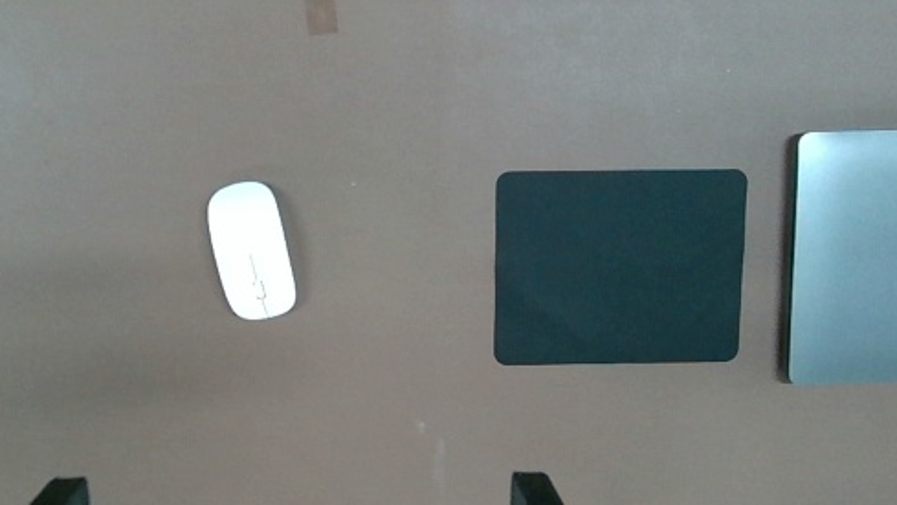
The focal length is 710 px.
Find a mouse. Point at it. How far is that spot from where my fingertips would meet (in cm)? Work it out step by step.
Where the fingertips would meet: at (304, 488), depth ≈ 16.4 cm
Mouse: at (254, 252), depth ≈ 57.3 cm
Forward = object depth - fingertip depth = 57.3 - 16.4 = 40.9 cm
Right of the fingertips ≈ -6.6 cm
Down from the fingertips ≈ -3.5 cm
Total distance = √(forward² + right² + down²) = √(40.9² + (-6.6)² + (-3.5)²) = 41.6 cm
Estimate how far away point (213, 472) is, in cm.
61.4
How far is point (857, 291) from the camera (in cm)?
59.0
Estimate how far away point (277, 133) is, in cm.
57.9
